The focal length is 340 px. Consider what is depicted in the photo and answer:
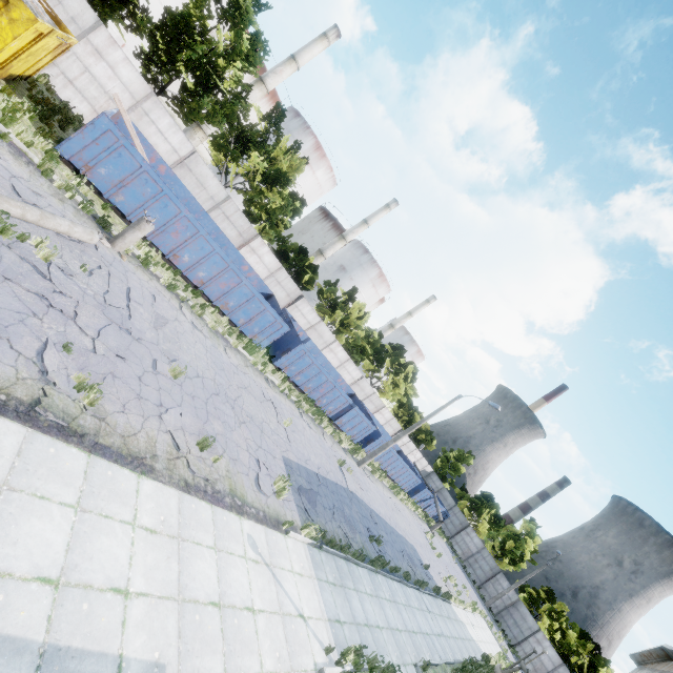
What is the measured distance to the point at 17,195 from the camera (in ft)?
27.5

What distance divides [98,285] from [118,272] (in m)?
1.70

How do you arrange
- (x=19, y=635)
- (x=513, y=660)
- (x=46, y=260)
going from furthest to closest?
(x=513, y=660) > (x=46, y=260) > (x=19, y=635)

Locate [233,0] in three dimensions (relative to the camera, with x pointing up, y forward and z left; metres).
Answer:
(17.99, 18.02, 5.49)

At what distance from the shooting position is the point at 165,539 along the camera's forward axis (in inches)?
236

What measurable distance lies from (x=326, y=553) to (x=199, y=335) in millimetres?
9031

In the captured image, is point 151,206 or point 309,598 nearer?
point 309,598

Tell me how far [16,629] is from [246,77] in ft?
296

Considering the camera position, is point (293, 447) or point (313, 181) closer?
point (293, 447)

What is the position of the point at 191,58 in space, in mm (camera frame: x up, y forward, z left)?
(14491, 17531, 7533)

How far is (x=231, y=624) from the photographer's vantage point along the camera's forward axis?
615cm

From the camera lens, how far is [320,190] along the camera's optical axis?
53062 mm

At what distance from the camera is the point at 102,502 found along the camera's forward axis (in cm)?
539

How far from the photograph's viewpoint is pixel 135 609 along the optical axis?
4828 millimetres

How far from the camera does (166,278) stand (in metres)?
13.2

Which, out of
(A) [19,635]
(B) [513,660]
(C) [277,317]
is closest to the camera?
(A) [19,635]

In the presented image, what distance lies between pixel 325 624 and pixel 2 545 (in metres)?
7.81

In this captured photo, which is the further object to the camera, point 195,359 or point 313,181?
point 313,181

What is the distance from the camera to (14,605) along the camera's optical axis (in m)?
3.74

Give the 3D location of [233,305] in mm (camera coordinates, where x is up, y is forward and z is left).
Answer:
(1567, 17000, 5180)

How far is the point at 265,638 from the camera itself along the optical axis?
664 cm

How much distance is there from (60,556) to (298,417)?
14.0m

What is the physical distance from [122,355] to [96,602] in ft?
16.8
